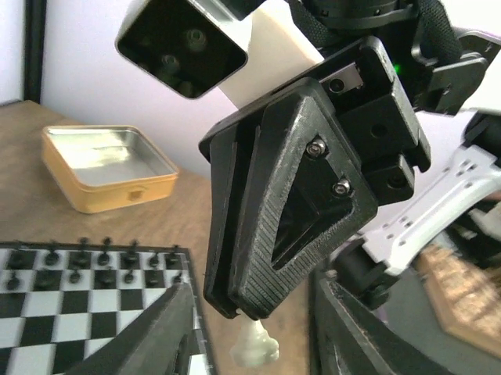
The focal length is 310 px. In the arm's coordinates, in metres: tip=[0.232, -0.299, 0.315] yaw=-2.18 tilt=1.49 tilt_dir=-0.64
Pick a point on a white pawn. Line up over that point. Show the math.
White pawn: pixel (254, 349)
Spot straight below the gripper: (255, 301)
Offset right in the picture ≈ 0.006 m
Offset up in the picture ≈ -0.004 m
Picture right, in the arm's axes = (cos(yaw), sin(yaw)) = (cos(-2.18), sin(-2.18)) = (-0.572, -0.820)
Picture up, in the arm's axes = (-sin(yaw), cos(yaw)) = (0.820, -0.572)
Move = offset right · picture right + offset up · picture up = 0.006 · (-0.572, -0.820) + (-0.004) · (0.820, -0.572) = (-0.007, -0.003) m
Target = tip + move = (0.232, -0.299) + (-0.007, -0.003) = (0.225, -0.302) m
Distance to move = √((-0.007)² + (-0.003)²) = 0.008 m
Lined up already (within 0.02 m)? 0.008 < 0.02, so yes
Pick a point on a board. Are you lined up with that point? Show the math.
Board: pixel (56, 324)
Spot straight below the gripper: (255, 301)
Offset right in the picture ≈ -0.117 m
Offset up in the picture ≈ 0.149 m (as if seen from straight overhead; perspective puts the point's pixel below the landing spot)
Picture right, in the arm's axes = (cos(yaw), sin(yaw)) = (cos(-2.18), sin(-2.18)) = (-0.572, -0.820)
Picture up, in the arm's axes = (-sin(yaw), cos(yaw)) = (0.820, -0.572)
Move = offset right · picture right + offset up · picture up = -0.117 · (-0.572, -0.820) + 0.149 · (0.820, -0.572) = (0.189, 0.011) m
Target = tip + move = (0.232, -0.299) + (0.189, 0.011) = (0.421, -0.288) m
Distance to move = √(0.189² + 0.011²) = 0.189 m
Lined up (within 0.02 m)? 0.189 ≥ 0.02, so no
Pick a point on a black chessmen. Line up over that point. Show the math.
Black chessmen: pixel (51, 259)
Spot straight below the gripper: (255, 301)
Offset right in the picture ≈ -0.164 m
Offset up in the picture ≈ 0.221 m
Picture right, in the arm's axes = (cos(yaw), sin(yaw)) = (cos(-2.18), sin(-2.18)) = (-0.572, -0.820)
Picture up, in the arm's axes = (-sin(yaw), cos(yaw)) = (0.820, -0.572)
Move = offset right · picture right + offset up · picture up = -0.164 · (-0.572, -0.820) + 0.221 · (0.820, -0.572) = (0.275, 0.008) m
Target = tip + move = (0.232, -0.299) + (0.275, 0.008) = (0.507, -0.291) m
Distance to move = √(0.275² + 0.008²) = 0.275 m
Lined up already (within 0.02 m)? 0.275 ≥ 0.02, so no
